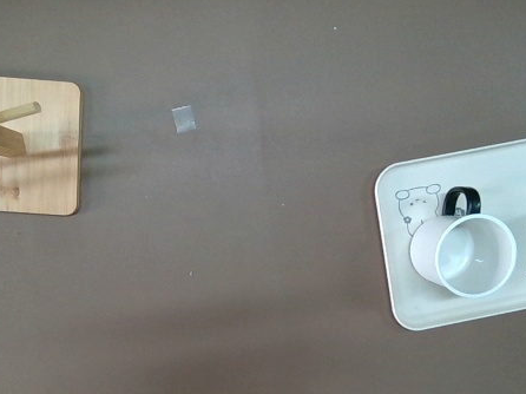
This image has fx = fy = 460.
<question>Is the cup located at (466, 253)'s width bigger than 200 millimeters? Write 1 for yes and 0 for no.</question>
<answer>0</answer>
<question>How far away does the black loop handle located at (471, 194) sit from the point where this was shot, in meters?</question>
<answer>0.552 meters</answer>
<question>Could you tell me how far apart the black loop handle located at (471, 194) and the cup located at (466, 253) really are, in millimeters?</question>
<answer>85 millimeters</answer>
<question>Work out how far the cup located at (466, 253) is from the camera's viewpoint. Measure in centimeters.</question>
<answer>59.5 centimeters</answer>
